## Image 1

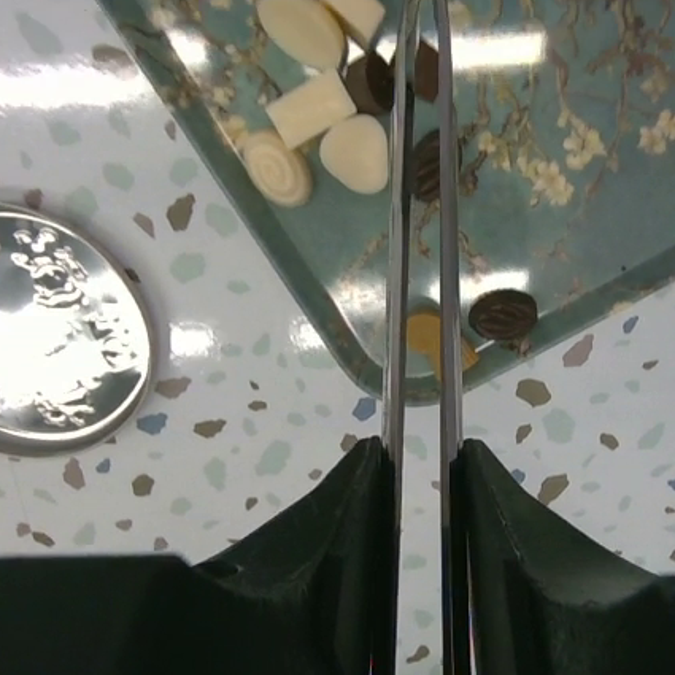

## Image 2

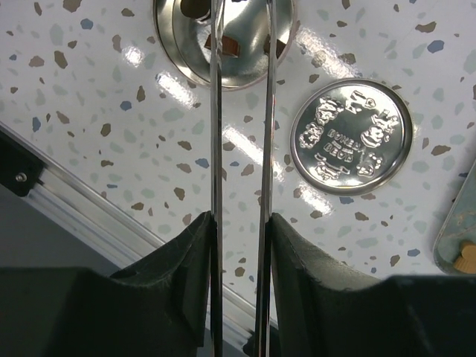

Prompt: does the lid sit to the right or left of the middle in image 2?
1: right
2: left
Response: 1

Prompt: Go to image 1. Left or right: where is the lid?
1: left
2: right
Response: 1

